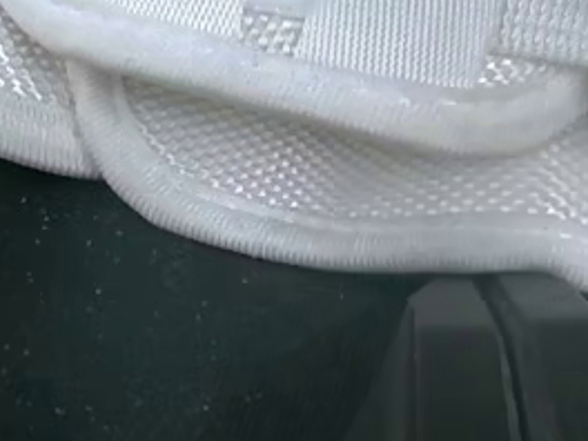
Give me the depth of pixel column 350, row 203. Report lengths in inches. The depth is 4.1 inches.
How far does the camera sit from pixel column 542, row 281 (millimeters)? Approximately 81 millimeters.
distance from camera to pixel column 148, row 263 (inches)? Looks like 4.2 inches.
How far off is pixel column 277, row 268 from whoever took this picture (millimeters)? Somewhere near 105 millimeters.
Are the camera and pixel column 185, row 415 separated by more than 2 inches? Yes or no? yes
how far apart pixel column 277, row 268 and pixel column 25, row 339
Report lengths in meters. About 0.029 meters, straight-line.
